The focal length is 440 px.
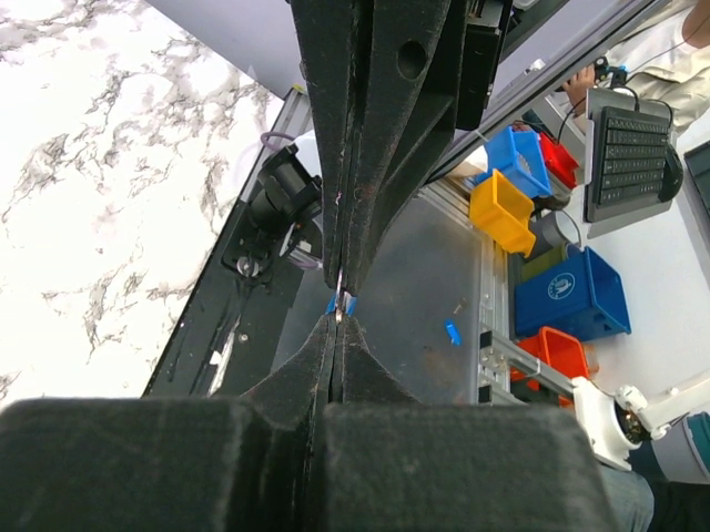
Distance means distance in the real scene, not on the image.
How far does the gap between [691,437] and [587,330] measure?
676 mm

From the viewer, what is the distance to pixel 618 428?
826 mm

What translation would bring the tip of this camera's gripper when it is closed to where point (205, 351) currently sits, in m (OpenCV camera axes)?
(-0.172, 0.076, 0.358)

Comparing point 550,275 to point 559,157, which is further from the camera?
point 550,275

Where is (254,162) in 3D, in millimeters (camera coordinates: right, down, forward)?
(-159, -168, 669)

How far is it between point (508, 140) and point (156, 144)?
0.770m

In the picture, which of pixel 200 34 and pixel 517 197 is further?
pixel 517 197

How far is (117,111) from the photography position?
0.562 meters

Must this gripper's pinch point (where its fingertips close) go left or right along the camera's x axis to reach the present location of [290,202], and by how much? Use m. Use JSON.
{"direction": "left", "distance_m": 0.074}

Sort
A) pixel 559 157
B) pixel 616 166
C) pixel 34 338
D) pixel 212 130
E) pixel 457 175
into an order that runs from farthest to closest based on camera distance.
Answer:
pixel 559 157, pixel 457 175, pixel 212 130, pixel 616 166, pixel 34 338

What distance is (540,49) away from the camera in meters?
0.655

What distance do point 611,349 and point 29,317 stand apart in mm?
2498

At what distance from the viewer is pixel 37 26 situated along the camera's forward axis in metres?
0.542

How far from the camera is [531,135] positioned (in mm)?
1131

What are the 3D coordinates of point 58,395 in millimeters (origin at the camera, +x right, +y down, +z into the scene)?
(-284, 117, 407)

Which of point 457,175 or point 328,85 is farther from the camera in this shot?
point 457,175

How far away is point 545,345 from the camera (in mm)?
1795

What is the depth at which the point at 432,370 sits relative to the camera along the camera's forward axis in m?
0.718

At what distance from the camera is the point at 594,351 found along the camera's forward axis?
2335 millimetres

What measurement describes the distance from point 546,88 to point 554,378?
0.555 meters

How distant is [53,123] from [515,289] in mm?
2423

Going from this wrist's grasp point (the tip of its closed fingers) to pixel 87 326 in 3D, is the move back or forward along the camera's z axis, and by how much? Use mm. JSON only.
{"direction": "forward", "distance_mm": 295}

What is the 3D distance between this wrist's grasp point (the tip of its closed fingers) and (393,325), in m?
0.565

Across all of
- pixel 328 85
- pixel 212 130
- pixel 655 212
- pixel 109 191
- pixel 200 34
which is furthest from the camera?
pixel 655 212

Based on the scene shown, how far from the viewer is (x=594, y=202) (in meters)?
0.563

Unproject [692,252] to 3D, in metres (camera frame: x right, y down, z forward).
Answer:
(1.666, -0.095, 2.138)

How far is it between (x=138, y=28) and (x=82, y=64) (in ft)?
0.407
